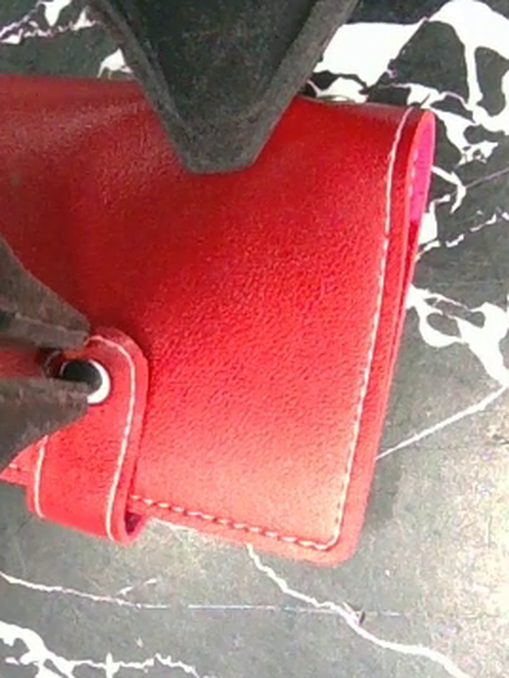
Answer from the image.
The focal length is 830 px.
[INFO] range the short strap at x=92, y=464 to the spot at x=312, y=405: 1.6 inches.
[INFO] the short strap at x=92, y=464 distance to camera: 5.7 inches.
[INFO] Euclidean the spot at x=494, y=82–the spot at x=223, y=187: 1.8 inches.
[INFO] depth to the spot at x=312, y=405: 5.3 inches.
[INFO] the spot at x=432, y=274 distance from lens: 5.7 inches.
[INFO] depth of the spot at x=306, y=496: 5.4 inches.
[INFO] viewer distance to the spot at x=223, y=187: 5.5 inches.
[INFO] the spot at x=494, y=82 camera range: 5.6 inches.
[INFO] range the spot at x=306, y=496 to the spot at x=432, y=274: 1.7 inches.
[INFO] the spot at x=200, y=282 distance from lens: 5.5 inches.
